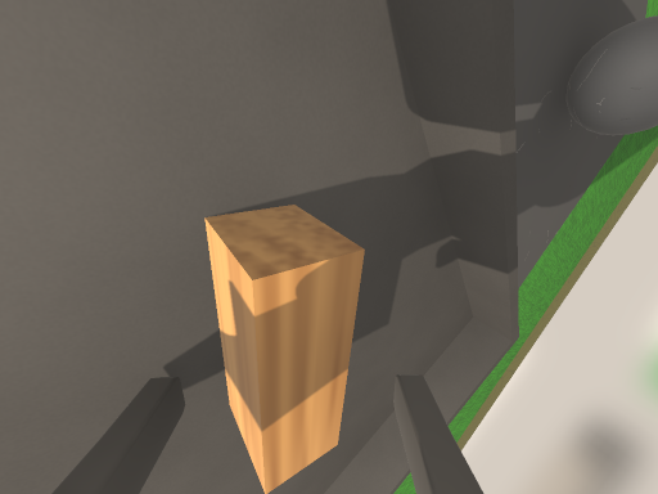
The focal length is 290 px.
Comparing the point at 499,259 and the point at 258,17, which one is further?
the point at 499,259

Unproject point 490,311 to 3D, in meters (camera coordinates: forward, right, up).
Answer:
(0.158, 0.087, -0.035)

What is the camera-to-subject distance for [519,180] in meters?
0.149

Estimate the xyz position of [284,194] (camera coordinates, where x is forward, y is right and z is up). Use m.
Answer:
(0.072, -0.011, 0.013)

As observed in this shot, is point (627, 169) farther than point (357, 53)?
Yes

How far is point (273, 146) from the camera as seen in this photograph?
2.57 inches

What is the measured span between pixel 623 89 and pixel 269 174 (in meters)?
0.139

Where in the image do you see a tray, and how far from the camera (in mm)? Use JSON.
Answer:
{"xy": [234, 138], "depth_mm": 60}

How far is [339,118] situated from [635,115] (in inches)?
4.93

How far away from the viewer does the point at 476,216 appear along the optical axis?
0.339 ft

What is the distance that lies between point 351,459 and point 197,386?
0.424 ft

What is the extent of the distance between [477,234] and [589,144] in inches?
5.59

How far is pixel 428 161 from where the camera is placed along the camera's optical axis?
0.098 m

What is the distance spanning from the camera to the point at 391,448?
0.534 feet

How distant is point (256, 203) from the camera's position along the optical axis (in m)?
0.069

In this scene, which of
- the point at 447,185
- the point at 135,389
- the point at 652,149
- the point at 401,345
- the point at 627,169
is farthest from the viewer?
the point at 652,149

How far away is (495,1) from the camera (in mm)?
53

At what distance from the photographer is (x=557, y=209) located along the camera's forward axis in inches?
7.83

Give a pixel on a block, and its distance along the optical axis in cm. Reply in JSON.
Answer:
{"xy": [284, 331], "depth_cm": 5.2}
